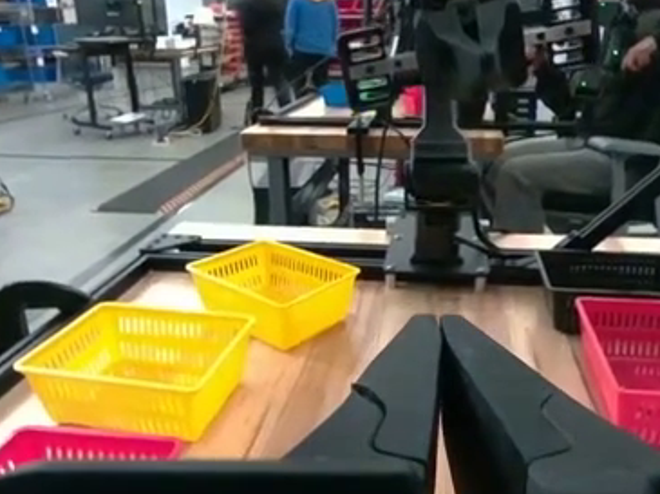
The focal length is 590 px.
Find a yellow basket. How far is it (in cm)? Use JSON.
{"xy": [118, 389], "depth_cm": 43.5}
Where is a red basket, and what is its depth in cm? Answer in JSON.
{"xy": [644, 355], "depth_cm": 55.6}
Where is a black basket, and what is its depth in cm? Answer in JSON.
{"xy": [579, 274], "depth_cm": 69.9}
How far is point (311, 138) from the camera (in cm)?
171.8
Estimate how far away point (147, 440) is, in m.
0.370
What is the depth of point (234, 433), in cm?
46.3
